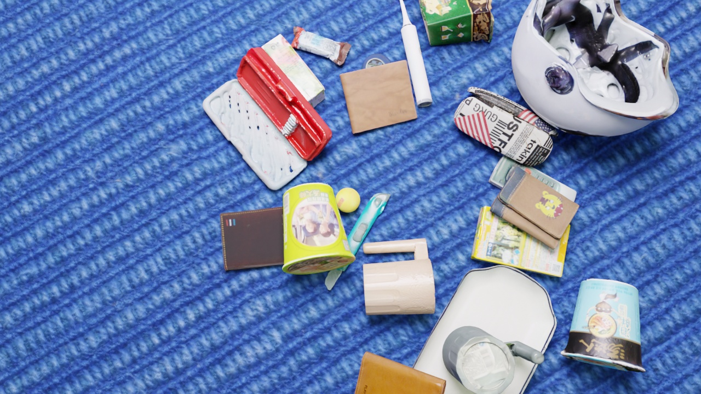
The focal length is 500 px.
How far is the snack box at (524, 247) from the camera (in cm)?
80.4
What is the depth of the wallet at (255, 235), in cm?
82.1
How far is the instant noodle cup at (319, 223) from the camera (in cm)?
78.0
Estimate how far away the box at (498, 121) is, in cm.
82.2
